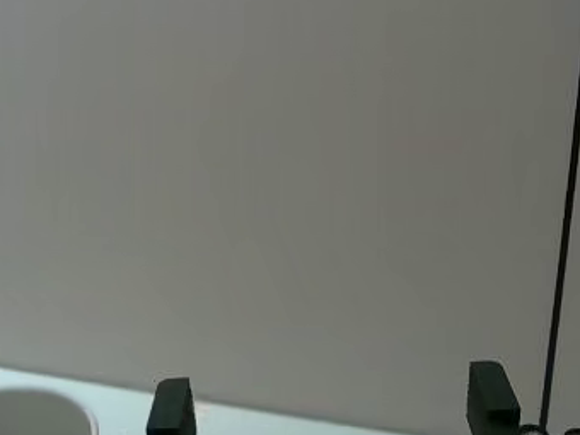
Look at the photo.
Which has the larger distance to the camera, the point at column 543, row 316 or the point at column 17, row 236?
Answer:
point at column 17, row 236
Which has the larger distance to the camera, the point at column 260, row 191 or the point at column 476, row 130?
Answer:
point at column 260, row 191
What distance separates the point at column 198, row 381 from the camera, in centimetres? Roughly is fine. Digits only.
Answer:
49
